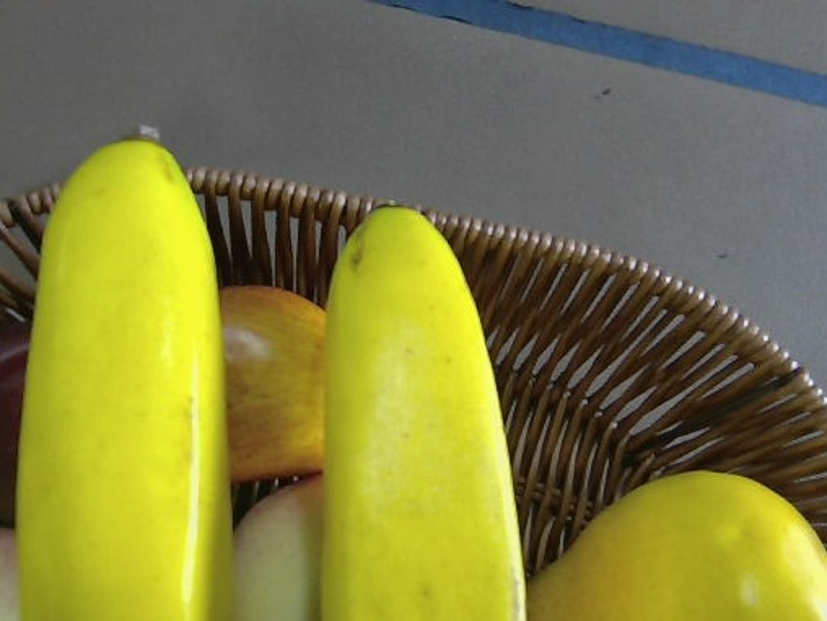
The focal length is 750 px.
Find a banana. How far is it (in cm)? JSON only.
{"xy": [124, 501], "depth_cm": 13.9}
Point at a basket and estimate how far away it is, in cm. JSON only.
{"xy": [634, 378], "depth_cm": 22.2}
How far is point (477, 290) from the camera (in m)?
0.211
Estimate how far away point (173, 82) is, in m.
0.244
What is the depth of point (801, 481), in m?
0.206
